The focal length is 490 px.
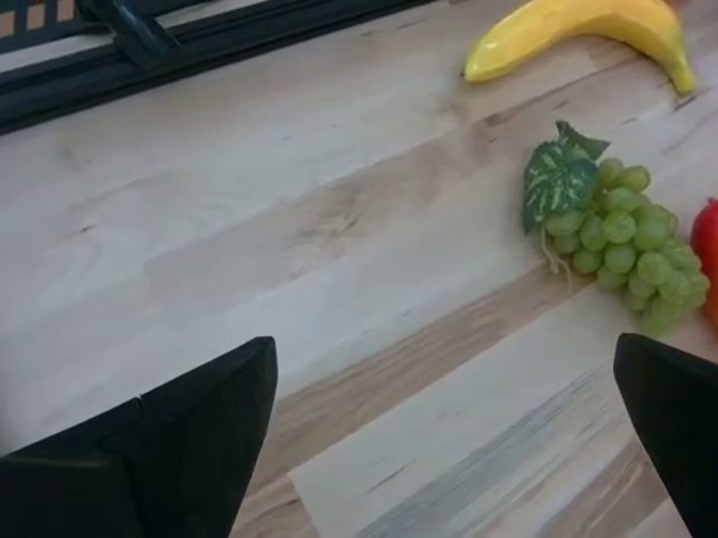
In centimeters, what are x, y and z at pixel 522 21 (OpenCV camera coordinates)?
(11.0, -16.7, 31.7)

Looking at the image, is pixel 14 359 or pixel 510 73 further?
pixel 510 73

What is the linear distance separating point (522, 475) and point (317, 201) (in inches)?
7.76

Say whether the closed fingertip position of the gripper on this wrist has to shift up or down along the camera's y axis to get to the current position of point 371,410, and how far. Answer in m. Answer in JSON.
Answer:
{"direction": "down", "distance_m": 0.056}

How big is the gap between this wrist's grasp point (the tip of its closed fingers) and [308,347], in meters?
0.167

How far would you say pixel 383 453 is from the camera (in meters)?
0.257

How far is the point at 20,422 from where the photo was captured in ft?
0.780

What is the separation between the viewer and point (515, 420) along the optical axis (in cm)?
27.2

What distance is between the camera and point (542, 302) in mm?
295

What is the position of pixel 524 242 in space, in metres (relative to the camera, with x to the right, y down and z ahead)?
(0.107, -0.017, 0.304)

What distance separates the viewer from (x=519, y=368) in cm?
28.1

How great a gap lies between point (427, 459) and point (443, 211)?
0.482 feet

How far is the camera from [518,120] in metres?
0.329

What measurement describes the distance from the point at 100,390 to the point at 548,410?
24.0 centimetres

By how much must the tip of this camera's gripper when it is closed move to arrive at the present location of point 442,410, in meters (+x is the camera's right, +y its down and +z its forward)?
(0.027, 0.059, 0.159)

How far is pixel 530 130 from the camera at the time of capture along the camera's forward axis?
328 mm

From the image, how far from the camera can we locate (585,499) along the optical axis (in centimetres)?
26.5

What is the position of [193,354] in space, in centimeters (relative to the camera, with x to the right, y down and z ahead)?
(-8.4, 4.4, 25.7)

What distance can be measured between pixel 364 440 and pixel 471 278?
0.113 m

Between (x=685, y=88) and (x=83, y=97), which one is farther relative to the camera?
(x=685, y=88)

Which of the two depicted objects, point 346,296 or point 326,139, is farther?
point 326,139

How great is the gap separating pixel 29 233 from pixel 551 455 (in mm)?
306

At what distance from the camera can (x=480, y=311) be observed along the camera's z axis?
0.287 metres

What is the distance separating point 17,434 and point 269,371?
0.200m

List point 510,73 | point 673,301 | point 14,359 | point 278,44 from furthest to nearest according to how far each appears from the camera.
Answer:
point 510,73 → point 278,44 → point 673,301 → point 14,359

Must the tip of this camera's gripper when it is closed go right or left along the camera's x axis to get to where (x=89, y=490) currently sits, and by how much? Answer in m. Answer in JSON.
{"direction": "left", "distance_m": 0.049}

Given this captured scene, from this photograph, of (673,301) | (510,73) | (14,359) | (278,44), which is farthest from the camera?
(510,73)
